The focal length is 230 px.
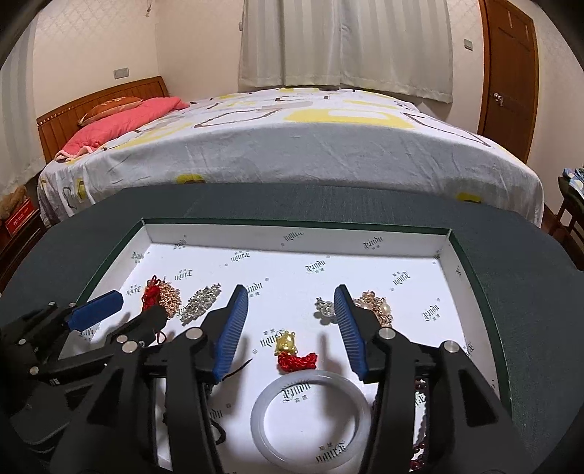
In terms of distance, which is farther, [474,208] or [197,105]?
[197,105]

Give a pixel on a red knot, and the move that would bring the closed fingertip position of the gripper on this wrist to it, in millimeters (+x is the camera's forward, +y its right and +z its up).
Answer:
(297, 362), offset (-11, 3, -40)

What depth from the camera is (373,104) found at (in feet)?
2.129

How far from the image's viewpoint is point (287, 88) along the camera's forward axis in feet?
4.661

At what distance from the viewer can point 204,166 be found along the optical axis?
41.4cm

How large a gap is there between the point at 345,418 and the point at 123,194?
55.7cm

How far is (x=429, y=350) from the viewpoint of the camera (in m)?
0.063

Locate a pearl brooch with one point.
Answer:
(379, 310)

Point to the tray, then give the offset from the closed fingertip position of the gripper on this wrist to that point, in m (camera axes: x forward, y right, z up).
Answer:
(292, 237), offset (0.071, 0.000, 0.034)

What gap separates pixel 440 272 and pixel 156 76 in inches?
93.78

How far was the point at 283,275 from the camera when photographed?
189 millimetres

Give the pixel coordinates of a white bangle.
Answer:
(310, 412)

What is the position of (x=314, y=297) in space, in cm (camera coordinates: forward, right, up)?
(17.0, 1.8, -4.9)

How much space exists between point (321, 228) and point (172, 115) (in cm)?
125.3

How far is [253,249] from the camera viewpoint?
215 millimetres

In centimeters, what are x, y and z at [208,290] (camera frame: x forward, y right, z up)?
(17.9, -7.1, -4.7)

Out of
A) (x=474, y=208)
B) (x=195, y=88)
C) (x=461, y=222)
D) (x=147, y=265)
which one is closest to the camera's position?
(x=147, y=265)

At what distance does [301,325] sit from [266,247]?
0.277 ft

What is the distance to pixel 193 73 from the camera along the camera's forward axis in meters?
1.449

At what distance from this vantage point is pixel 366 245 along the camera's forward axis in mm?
193

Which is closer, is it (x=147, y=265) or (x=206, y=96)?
(x=147, y=265)
